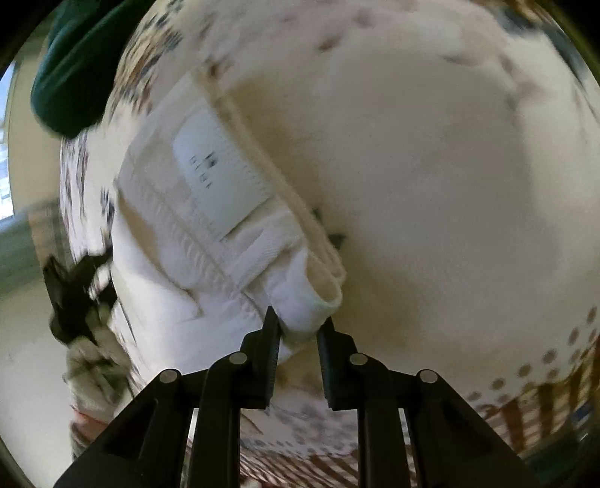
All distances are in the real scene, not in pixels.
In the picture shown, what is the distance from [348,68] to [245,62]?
0.07m

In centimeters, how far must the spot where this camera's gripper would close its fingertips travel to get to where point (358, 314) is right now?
3.8

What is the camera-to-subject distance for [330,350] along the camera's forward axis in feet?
0.28

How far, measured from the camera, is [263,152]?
0.13 meters

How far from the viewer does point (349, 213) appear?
0.12 metres

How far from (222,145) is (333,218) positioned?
0.253 ft

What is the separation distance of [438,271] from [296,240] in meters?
0.08

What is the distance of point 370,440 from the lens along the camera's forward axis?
41 mm

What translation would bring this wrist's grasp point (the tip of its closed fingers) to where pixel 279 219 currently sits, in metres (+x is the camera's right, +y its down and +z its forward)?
(-0.010, -0.056, -0.011)

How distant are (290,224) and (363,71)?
0.09 metres

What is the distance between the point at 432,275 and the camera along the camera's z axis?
0.11m

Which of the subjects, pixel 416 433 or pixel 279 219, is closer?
pixel 416 433

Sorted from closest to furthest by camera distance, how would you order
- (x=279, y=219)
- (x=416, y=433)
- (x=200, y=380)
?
(x=416, y=433)
(x=200, y=380)
(x=279, y=219)

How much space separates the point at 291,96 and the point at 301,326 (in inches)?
4.92

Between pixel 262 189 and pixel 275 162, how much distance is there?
2.2 centimetres

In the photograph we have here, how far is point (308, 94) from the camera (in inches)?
4.20

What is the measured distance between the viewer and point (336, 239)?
12.8cm

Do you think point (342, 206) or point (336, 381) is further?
point (342, 206)

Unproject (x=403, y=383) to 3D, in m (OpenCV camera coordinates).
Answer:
(0.036, 0.042, 0.063)

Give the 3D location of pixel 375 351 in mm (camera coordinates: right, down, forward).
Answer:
(53, 63, 139)

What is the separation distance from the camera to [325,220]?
0.417ft

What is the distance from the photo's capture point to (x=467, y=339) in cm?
10.8

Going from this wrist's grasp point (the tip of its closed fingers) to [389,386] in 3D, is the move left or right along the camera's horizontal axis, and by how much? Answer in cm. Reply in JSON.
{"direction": "right", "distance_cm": 2.7}

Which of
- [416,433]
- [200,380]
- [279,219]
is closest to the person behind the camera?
[416,433]

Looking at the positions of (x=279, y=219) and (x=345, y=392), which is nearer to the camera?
(x=345, y=392)

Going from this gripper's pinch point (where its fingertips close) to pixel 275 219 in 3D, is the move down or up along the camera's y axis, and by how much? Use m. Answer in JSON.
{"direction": "up", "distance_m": 0.056}

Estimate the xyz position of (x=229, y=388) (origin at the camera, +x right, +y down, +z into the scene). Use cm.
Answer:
(-2.0, 4.0, 5.9)
